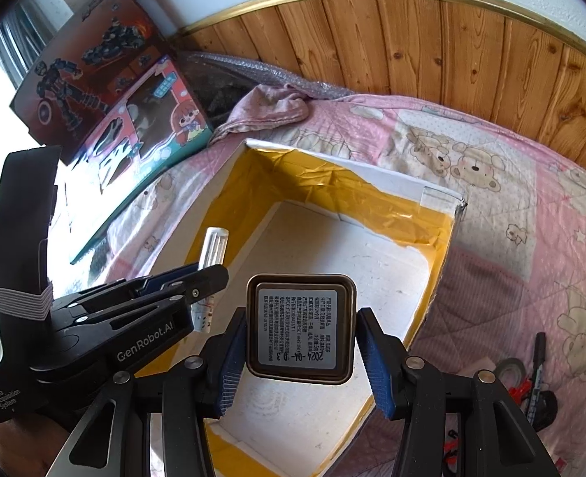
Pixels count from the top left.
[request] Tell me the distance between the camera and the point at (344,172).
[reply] In camera coordinates, the point at (344,172) has a depth of 0.217 meters.
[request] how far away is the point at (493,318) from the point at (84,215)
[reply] Measured point to point, the point at (84,215) and the point at (493,318) are 0.783 meters apart.
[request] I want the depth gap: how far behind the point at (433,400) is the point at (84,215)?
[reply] The camera's distance to the point at (84,215) is greater than its distance to the point at (433,400) by 0.407 meters.
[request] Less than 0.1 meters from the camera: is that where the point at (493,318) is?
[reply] no
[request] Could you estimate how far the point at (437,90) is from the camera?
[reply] The estimated depth of the point at (437,90) from the camera is 0.314 meters.
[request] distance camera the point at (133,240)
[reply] The distance from the camera to the point at (133,240) comes out to 0.406 meters.
